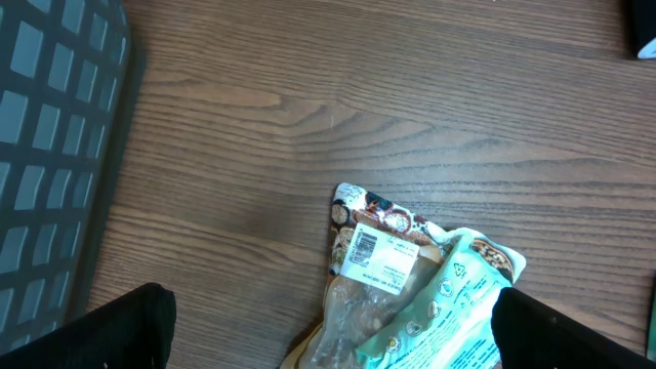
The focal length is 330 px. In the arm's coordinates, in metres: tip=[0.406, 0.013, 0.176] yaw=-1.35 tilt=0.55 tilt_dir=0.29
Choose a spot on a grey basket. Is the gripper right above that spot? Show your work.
Grey basket: at (65, 36)
Going straight down, the gripper lands at: (336, 250)
Error right in the image ≈ -0.156 m
Error up in the image ≈ 0.125 m
Image right, in the arm's axes = (cos(yaw), sin(yaw)) = (cos(-1.35), sin(-1.35)) = (0.219, -0.976)
Image up, in the arm's axes = (-sin(yaw), cos(yaw)) = (0.976, 0.219)
Move = error right × image right + error up × image up = -0.156 × (0.219, -0.976) + 0.125 × (0.976, 0.219) = (0.088, 0.180) m
Goal = tip + move = (0.406, 0.013) + (0.088, 0.180) = (0.494, 0.193) m
Distance to move = √(0.088² + 0.180²) = 0.200 m
Lined up (within 0.02 m)? 0.200 ≥ 0.02, so no
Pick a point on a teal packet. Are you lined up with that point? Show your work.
Teal packet: at (436, 336)
Going straight down, the gripper lands at: (336, 250)
Error right in the image ≈ 0.068 m
Error up in the image ≈ -0.054 m
Image right, in the arm's axes = (cos(yaw), sin(yaw)) = (cos(-1.35), sin(-1.35)) = (0.219, -0.976)
Image up, in the arm's axes = (-sin(yaw), cos(yaw)) = (0.976, 0.219)
Move = error right × image right + error up × image up = 0.068 × (0.219, -0.976) + (-0.054) × (0.976, 0.219) = (-0.038, -0.078) m
Goal = tip + move = (0.406, 0.013) + (-0.038, -0.078) = (0.368, -0.065) m
Distance to move = √((-0.038)² + (-0.078)²) = 0.087 m
Lined up (within 0.02 m)? 0.087 ≥ 0.02, so no
